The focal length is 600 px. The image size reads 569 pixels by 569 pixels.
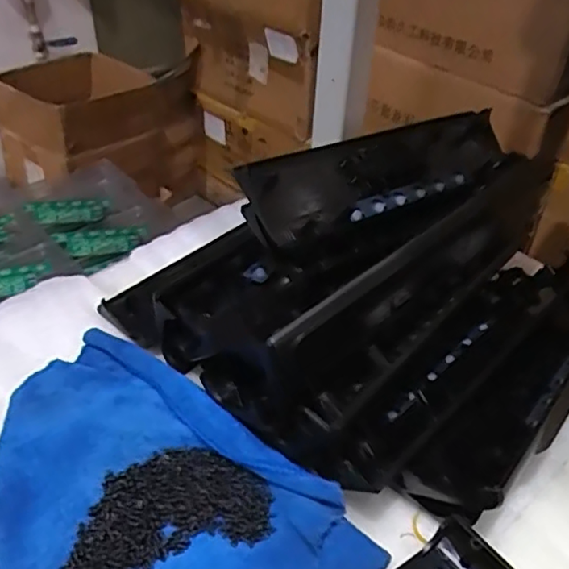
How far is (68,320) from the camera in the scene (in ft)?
1.455

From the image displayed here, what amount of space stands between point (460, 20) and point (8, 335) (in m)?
0.968

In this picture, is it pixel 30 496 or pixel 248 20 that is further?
pixel 248 20

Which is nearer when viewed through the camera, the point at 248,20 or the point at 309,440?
the point at 309,440

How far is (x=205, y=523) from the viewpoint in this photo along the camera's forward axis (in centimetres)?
33.4

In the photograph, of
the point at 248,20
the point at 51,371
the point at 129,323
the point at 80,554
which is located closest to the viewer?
the point at 80,554

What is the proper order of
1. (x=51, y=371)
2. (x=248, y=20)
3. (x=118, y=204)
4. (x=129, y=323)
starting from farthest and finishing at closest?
1. (x=248, y=20)
2. (x=118, y=204)
3. (x=129, y=323)
4. (x=51, y=371)

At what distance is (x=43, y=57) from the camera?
1.492 meters

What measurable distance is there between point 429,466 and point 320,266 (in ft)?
0.431

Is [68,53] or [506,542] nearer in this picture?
[506,542]

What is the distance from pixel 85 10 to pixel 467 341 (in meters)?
1.309

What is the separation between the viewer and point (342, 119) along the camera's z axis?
590mm

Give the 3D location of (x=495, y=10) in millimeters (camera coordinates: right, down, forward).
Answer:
(366, -476, 1044)

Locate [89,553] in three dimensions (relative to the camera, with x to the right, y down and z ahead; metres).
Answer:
(-0.103, 0.142, 0.317)

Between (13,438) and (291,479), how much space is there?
0.166 meters

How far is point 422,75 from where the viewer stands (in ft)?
3.461

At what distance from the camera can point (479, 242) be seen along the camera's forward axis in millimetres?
400

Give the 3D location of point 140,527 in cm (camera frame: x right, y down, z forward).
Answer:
(-7.9, 13.3, 32.9)

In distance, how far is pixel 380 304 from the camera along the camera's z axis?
34.5 cm

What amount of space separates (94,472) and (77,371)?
8.2 centimetres

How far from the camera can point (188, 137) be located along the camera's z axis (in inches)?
71.32

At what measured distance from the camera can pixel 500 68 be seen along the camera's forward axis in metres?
1.124

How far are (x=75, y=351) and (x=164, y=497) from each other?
0.136m
